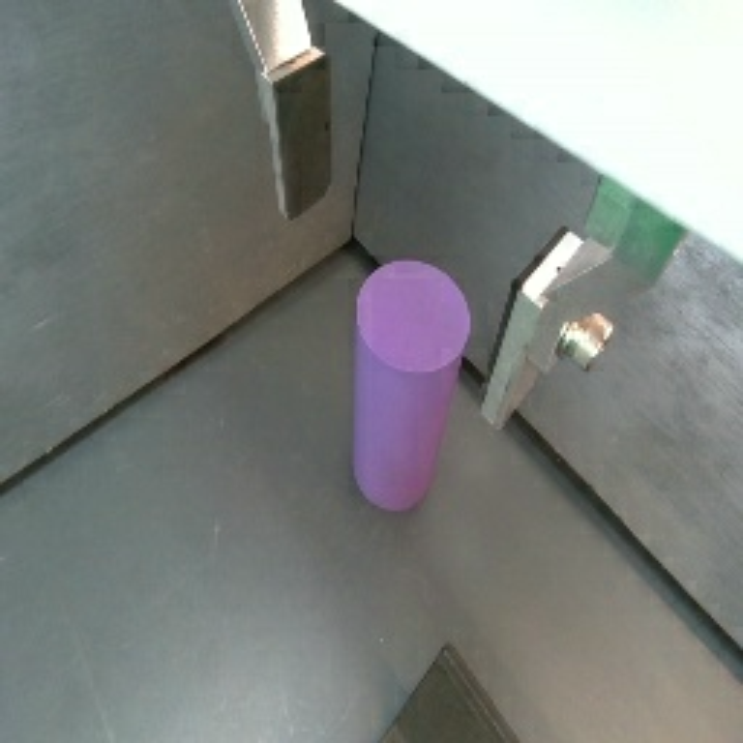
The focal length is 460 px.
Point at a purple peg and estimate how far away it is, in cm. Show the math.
Location: (404, 393)
Endpoints: (354, 384), (452, 387)
Apparent span = √((452 - 354)² + (387 - 384)²) = 98 px
Actual span ≈ 4.5 cm
Depth = focal length · actual span / apparent span = 460 · 4.5 / 98 = 21.1 cm
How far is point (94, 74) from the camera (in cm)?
26.2
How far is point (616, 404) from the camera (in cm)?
25.9
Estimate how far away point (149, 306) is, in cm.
28.6
